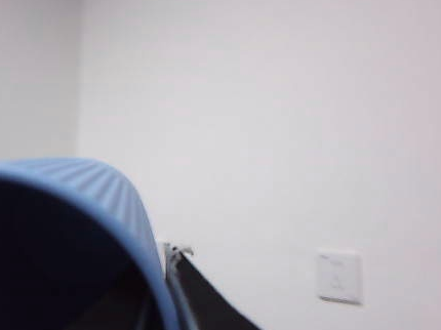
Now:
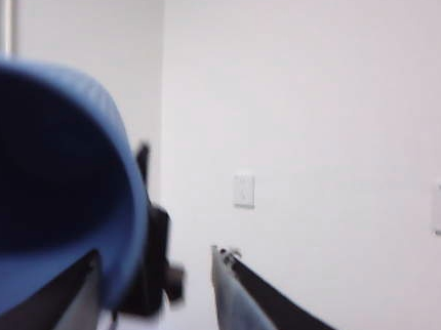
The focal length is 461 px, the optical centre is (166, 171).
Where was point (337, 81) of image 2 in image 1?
[238, 160]
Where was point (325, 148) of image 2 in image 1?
[228, 218]
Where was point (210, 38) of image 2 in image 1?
[126, 111]
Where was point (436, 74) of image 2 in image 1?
[317, 161]
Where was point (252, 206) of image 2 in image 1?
hidden
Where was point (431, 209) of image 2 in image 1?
[315, 276]
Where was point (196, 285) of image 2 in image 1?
out of view
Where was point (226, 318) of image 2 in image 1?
on the gripper
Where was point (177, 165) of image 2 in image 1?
hidden
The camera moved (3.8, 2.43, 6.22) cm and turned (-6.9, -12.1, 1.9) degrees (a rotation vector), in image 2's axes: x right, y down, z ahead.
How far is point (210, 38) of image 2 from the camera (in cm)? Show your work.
Match in image 1: (126, 111)
Lens distortion: small
With the camera's turn undone = (126, 111) rotated by (6.9, 12.1, -1.9) degrees = (221, 53)
Parallax in y = 53 - 38 = 15 px
Pixels from centre = 53 - 171 = -118 px
Depth = (focal length · move down - pixels from centre · move ahead) / parallax = (461 · 2.43 - (-118) · 6.22) / 15 = (1120.23 - (-733.96)) / 15 = 1854.19 / 15 = 123.6 cm
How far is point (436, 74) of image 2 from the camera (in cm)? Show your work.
Match in image 1: (317, 161)
Lens distortion: small
With the camera's turn undone = (317, 161) rotated by (6.9, 12.1, -1.9) degrees = (436, 94)
Parallax in y = 94 - 74 = 20 px
Pixels from centre = 94 - 171 = -77 px
Depth = (focal length · move down - pixels from centre · move ahead) / parallax = (461 · 2.43 - (-77) · 6.22) / 20 = (1120.23 - (-478.94)) / 20 = 1599.17 / 20 = 80.0 cm
